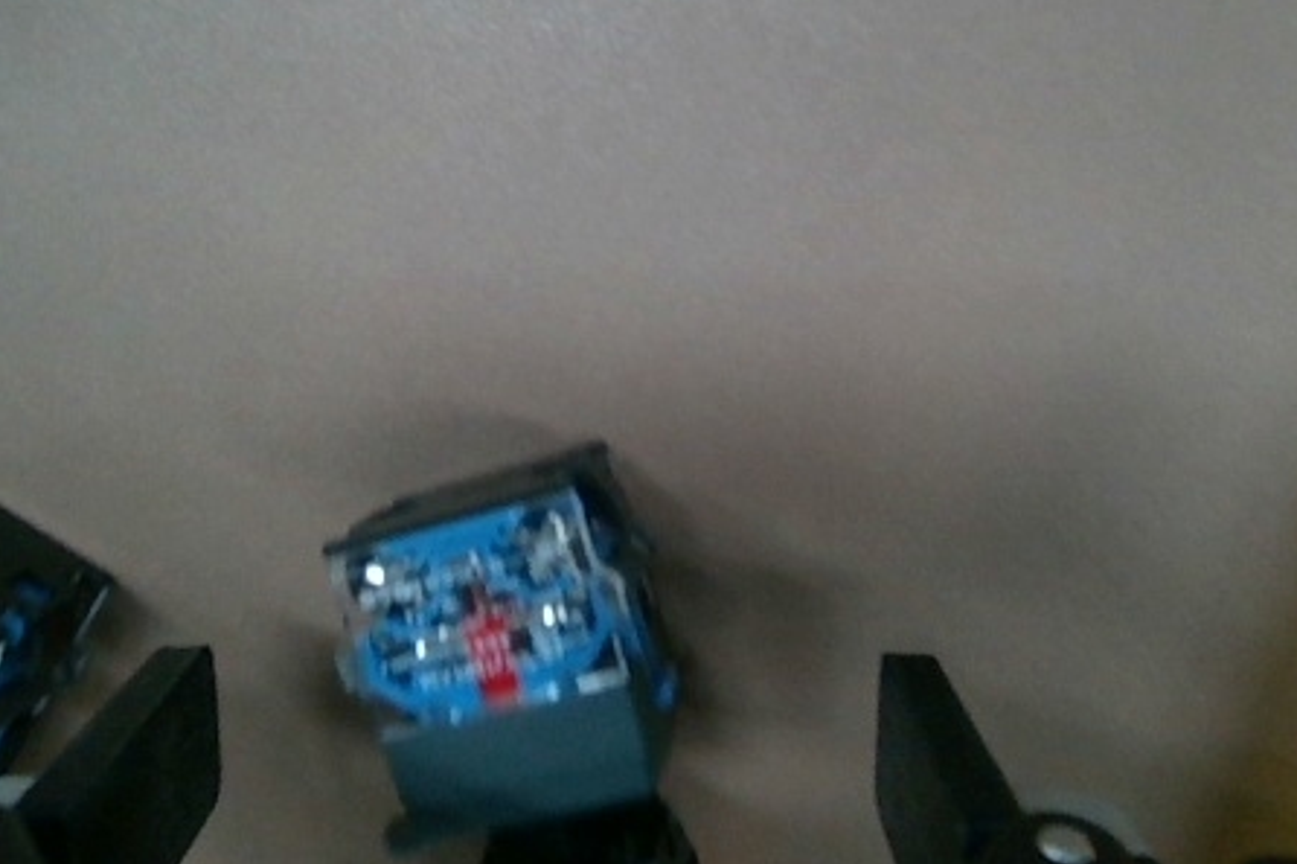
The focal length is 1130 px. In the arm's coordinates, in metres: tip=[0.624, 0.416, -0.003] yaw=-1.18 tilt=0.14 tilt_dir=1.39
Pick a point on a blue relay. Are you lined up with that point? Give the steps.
Blue relay: at (504, 658)
Where the gripper would land: (558, 679)
Error right in the image ~ -0.001 m
Error up in the image ~ 0.014 m
Image right, in the arm's axes = (cos(yaw), sin(yaw)) = (cos(-1.18), sin(-1.18)) = (0.381, -0.925)
Image up, in the arm's axes = (-sin(yaw), cos(yaw)) = (0.925, 0.381)
Move = error right * image right + error up * image up = -0.001 * (0.381, -0.925) + 0.014 * (0.925, 0.381) = (0.013, 0.006) m
Target = tip + move = (0.624, 0.416) + (0.013, 0.006) = (0.637, 0.422) m
Distance to move = sqrt(0.013**2 + 0.006**2) = 0.014 m
Lined up (within 0.02 m)? 0.014 < 0.02, so yes
